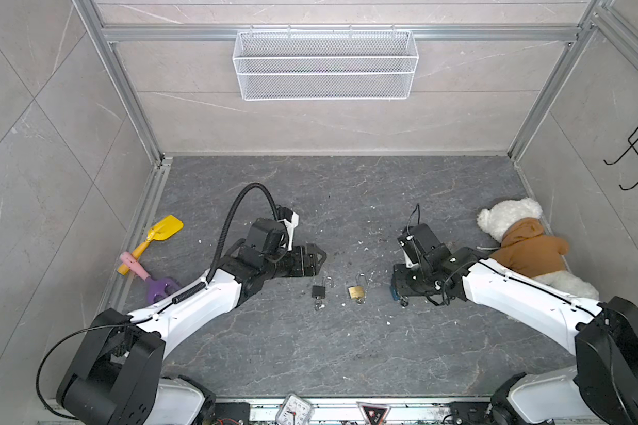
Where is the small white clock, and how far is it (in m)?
(295, 413), 0.745 m
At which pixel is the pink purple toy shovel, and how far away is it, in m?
(152, 285), 0.940 m
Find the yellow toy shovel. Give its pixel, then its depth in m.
(171, 224), 1.055 m
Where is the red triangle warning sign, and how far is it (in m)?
(376, 413), 0.758 m
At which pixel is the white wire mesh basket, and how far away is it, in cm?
(265, 71), 95.6 cm
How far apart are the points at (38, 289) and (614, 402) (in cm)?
95.9
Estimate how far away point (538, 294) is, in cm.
51.6
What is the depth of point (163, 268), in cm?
97.4
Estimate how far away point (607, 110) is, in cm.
87.1
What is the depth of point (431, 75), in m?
1.049
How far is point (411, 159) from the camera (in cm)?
121.9
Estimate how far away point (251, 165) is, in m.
1.208
